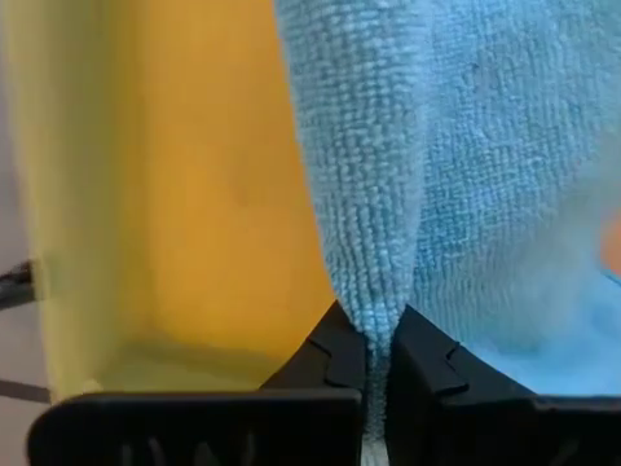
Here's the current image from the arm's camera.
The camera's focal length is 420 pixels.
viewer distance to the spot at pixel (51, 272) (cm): 18
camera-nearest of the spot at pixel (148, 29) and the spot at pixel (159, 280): spot at pixel (148, 29)
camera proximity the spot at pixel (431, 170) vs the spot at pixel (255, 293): spot at pixel (431, 170)
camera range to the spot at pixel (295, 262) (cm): 23
